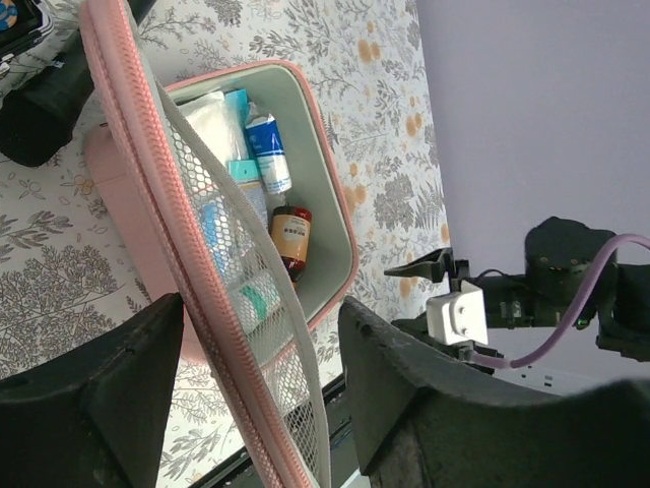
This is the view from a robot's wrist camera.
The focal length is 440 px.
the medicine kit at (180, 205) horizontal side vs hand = left
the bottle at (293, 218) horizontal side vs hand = right
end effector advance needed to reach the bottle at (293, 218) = 26.1 cm
